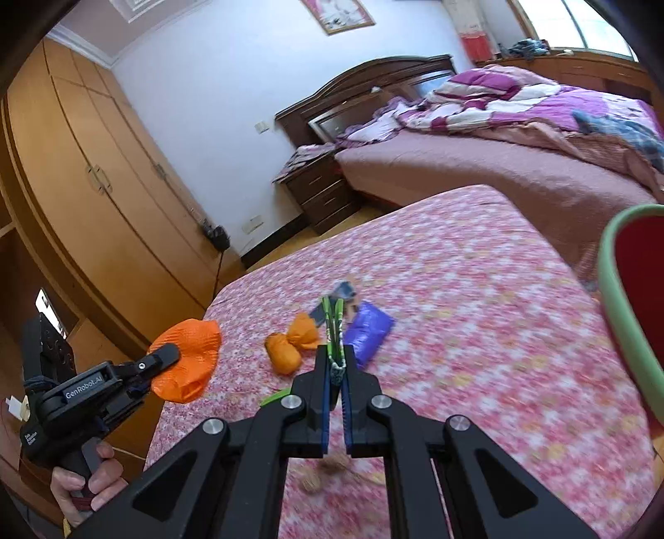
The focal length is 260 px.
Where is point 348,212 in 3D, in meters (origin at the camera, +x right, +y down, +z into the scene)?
(0.120, -0.579, 1.886)

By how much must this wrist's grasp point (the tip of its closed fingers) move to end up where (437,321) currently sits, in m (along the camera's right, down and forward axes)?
(0.091, -0.007, 0.082)

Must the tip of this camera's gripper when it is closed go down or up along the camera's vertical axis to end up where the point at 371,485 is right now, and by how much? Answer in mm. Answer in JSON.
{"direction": "down", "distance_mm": 99}

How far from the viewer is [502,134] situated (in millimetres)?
631

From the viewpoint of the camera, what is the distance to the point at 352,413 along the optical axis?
0.07 metres

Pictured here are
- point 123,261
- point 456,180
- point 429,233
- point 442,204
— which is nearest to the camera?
point 429,233

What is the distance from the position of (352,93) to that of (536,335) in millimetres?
2333

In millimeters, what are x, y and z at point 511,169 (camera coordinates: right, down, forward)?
(500, -334, 527)

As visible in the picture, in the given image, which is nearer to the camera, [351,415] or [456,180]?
[351,415]

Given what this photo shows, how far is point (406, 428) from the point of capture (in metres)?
0.07

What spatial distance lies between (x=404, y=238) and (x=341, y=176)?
160.9cm

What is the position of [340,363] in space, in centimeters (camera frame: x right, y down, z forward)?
(0.3, 3.1, 10.0)

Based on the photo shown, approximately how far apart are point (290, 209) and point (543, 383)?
2168 millimetres

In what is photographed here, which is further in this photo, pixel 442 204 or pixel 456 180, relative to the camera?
pixel 456 180

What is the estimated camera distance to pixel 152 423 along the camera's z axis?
47.0cm

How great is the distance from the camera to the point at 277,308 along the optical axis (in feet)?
1.19

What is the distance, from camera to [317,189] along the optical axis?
5.731 feet

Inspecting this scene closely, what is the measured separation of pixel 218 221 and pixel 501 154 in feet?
6.57

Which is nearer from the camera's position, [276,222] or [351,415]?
[351,415]

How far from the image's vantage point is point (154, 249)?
32.78 inches

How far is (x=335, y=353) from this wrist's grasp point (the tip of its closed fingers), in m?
0.03

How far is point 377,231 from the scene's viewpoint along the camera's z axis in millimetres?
372

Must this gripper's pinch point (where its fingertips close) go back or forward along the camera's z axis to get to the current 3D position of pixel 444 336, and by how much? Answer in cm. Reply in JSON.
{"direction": "forward", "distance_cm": 6.7}

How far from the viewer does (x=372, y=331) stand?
0.22 m

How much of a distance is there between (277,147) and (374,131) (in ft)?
2.59

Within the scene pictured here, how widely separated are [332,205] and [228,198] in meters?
0.86

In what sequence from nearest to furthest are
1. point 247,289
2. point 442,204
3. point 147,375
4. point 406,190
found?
point 147,375 → point 442,204 → point 247,289 → point 406,190
